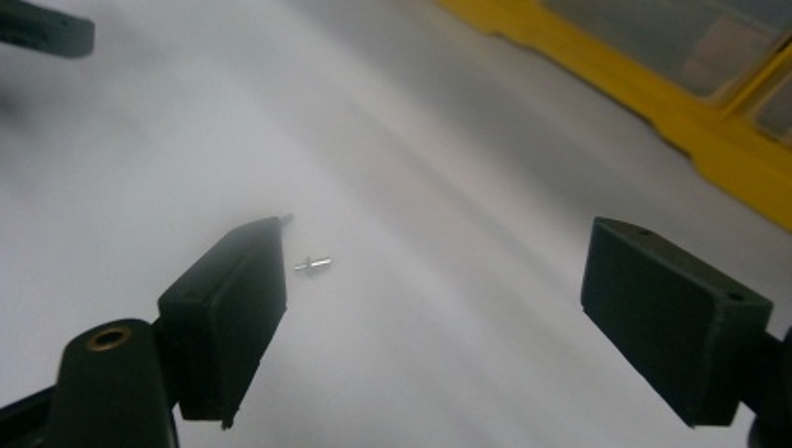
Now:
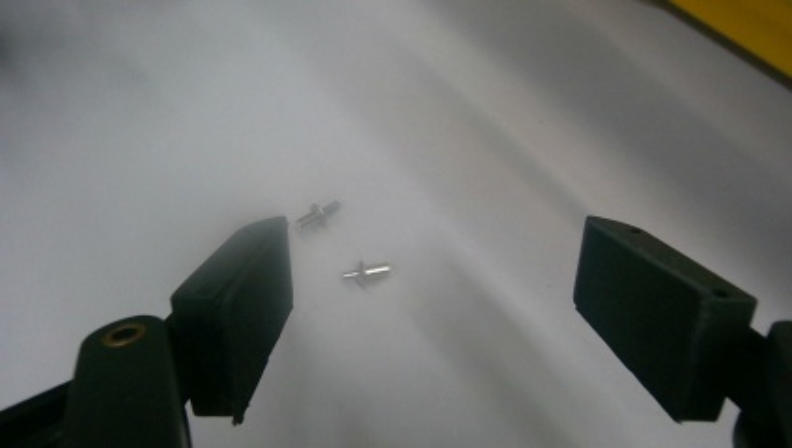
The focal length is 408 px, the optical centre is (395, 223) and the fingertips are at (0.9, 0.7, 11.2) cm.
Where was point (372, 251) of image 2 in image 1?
[318, 247]
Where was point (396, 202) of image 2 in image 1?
[337, 210]
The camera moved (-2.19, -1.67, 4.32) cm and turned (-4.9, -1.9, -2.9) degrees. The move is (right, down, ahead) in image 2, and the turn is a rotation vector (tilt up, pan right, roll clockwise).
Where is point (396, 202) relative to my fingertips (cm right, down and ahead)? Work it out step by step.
In image 1: (337, 210)
Lens distortion: small
Without the rotation = (337, 210) rotated by (4.9, 1.9, 2.9) degrees = (352, 172)
Shift in x = 352 − 396 = -44 px
Pixels from centre = 352 − 395 = -43 px
Depth = (focal length × move right − pixels from centre × move ahead) ÷ shift = (408 × (-2.19) − (-43) × 4.32) ÷ (-44) = (-893.52 − (-185.76)) ÷ (-44) = -707.76 ÷ (-44) = 16.1 cm
Right of the camera = (x − centre x) × depth ÷ focal length = (396 − 395) × 16.1 ÷ 408 = 0.0 cm
Down from the camera = (y − centre y) × depth ÷ focal length = (202 − 223) × 16.1 ÷ 408 = -0.8 cm
From the fingertips = (right, down, depth) − fingertips = (0.0, -0.8, 16.1) − (0.9, 0.7, 11.2) = (-0.9, -1.5, 4.9) cm
Between the fingers? no
